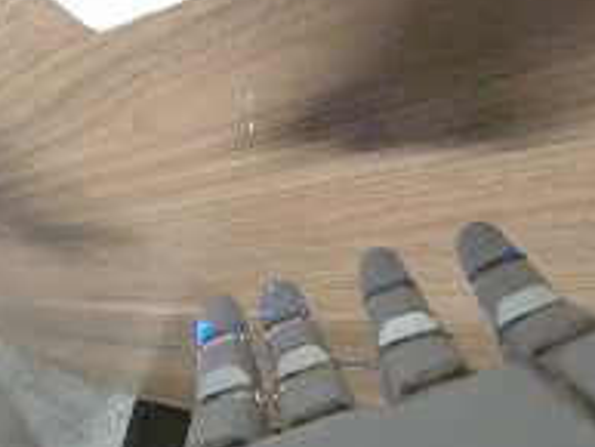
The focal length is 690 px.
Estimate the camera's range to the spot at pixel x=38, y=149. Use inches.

13.2 inches.

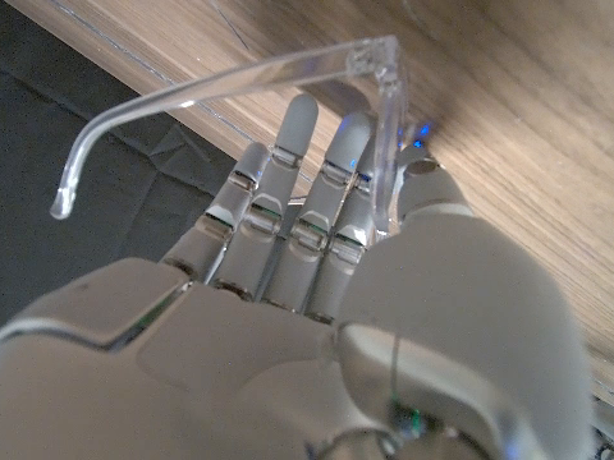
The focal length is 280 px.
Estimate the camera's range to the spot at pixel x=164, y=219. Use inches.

22.3 inches.

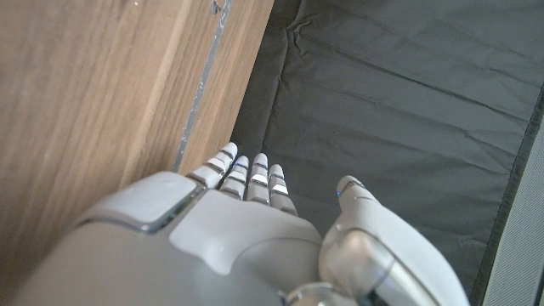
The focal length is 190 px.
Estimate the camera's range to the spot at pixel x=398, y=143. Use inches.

20.9 inches.

